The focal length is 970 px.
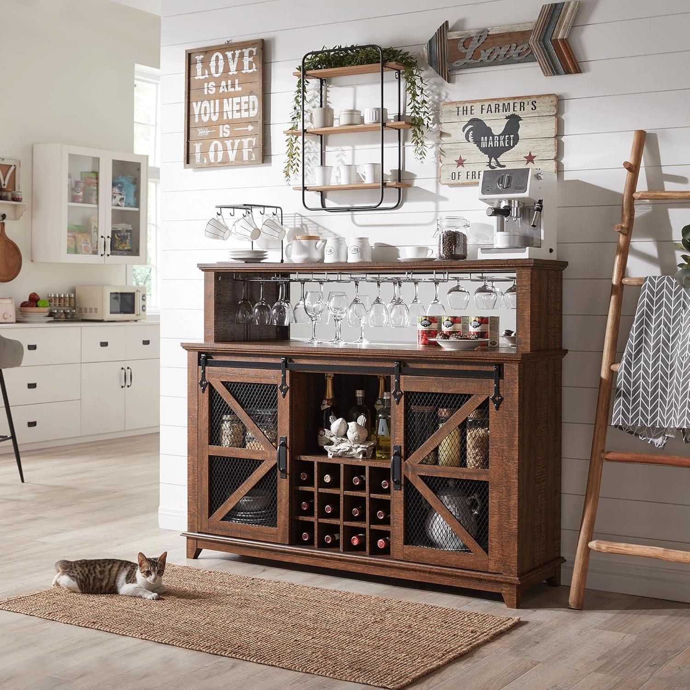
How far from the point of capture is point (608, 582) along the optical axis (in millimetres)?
3783

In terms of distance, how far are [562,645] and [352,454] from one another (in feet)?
3.72

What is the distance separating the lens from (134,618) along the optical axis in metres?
3.30

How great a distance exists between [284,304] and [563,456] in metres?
1.39

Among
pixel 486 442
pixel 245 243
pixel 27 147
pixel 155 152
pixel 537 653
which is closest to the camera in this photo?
pixel 537 653

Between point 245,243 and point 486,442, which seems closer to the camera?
point 486,442

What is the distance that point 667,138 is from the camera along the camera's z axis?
12.0ft

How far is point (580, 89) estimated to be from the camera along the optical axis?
3.80 meters

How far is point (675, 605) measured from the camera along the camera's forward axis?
11.8 feet

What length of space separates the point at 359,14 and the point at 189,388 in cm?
180

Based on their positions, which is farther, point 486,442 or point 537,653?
point 486,442

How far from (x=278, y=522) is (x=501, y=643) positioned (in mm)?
1196

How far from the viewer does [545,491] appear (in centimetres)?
373

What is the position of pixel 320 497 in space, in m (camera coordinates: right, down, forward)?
(-0.10, 0.62, 3.90)

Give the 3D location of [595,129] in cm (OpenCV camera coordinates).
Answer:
(98, -84, 378)

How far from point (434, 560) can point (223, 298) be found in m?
1.50

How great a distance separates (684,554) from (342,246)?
1830 mm

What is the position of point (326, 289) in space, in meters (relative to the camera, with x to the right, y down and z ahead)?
(-0.08, -0.25, 4.32)

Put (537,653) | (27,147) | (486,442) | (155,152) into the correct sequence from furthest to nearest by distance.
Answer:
1. (155,152)
2. (27,147)
3. (486,442)
4. (537,653)

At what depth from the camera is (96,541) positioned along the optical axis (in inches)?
174

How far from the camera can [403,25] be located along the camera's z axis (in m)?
4.15

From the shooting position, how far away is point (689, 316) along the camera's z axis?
3.40 m

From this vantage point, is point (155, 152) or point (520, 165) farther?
point (155, 152)
